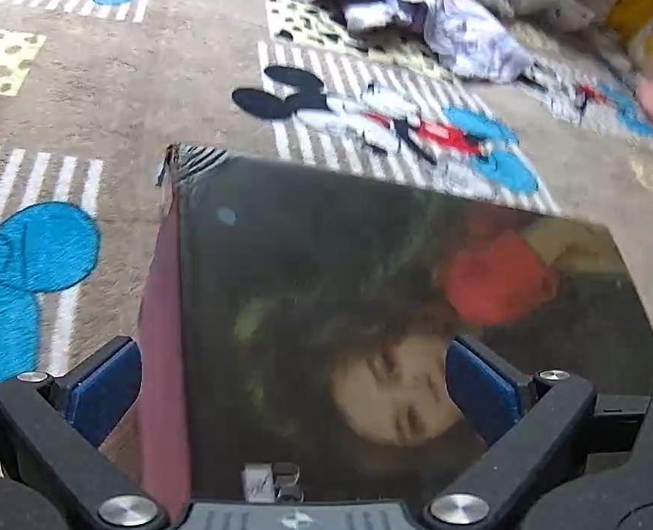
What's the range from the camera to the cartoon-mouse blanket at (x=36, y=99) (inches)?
about 18.7 inches

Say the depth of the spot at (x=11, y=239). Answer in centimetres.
about 36.1 centimetres

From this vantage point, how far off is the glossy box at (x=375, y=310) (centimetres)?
about 21.6 centimetres

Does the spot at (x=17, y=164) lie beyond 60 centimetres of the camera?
no

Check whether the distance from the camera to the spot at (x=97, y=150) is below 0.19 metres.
no

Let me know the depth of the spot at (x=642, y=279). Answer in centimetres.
about 60.0 centimetres

